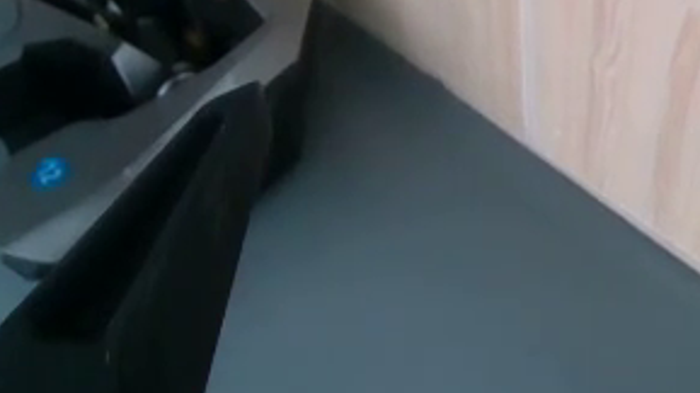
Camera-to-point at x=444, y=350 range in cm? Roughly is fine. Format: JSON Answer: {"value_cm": 103}
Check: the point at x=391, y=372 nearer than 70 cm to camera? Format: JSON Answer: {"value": false}
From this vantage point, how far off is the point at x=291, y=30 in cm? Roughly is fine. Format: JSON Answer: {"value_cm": 111}
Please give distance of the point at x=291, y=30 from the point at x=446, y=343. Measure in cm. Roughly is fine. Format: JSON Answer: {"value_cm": 47}
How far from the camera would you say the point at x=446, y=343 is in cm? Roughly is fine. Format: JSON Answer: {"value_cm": 104}
